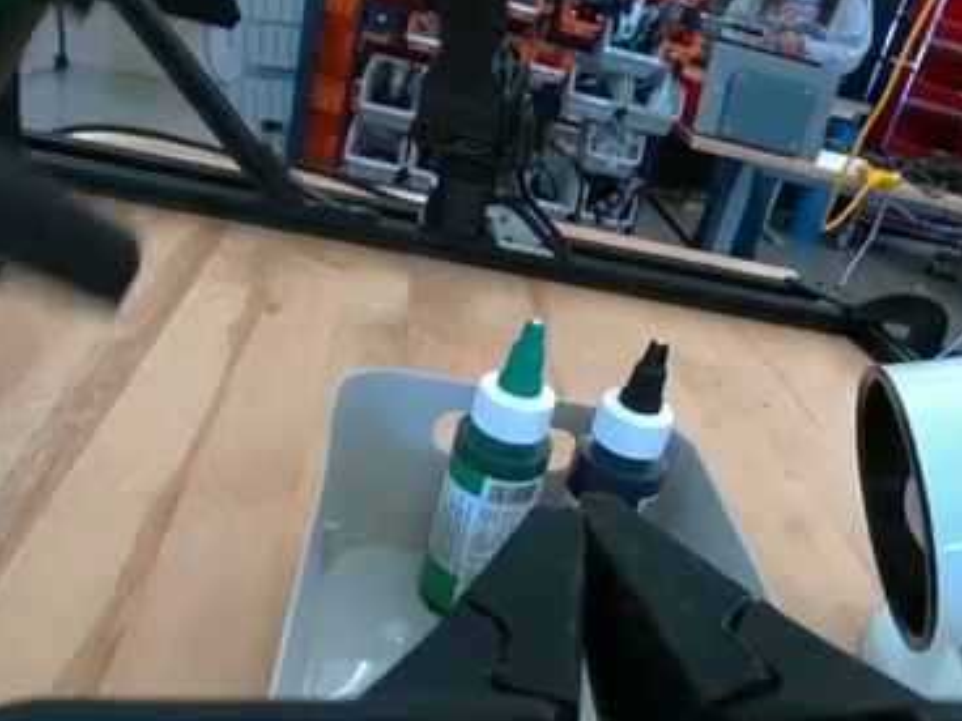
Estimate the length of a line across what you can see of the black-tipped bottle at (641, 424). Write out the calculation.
Real size ≈ 2.6 cm
Endpoints: (597, 410), (669, 434)
Size in the image = √((669 - 597)² + (434 - 410)²) = 76 px
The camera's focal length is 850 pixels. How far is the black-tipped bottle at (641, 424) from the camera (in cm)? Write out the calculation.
Distance from the camera = focal length × real size / size in the image = 850 × 2.6 / 76 = 29.1 cm
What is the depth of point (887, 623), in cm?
37.7
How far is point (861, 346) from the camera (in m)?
0.74
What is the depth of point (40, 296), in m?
0.48
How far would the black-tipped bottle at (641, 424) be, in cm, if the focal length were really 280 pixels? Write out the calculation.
Distance from the camera = focal length × real size / size in the image = 280 × 2.6 / 76 = 9.6 cm
